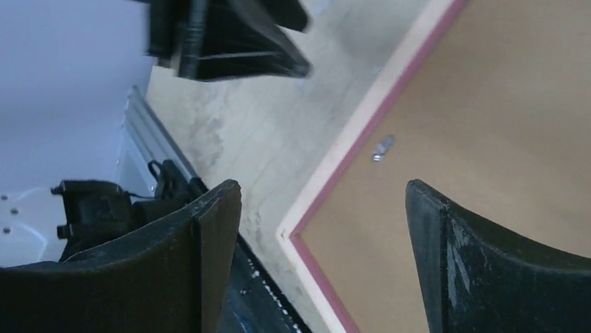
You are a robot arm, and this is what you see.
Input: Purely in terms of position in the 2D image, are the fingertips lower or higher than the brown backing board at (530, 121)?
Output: lower
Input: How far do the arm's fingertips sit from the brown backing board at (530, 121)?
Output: 130 mm
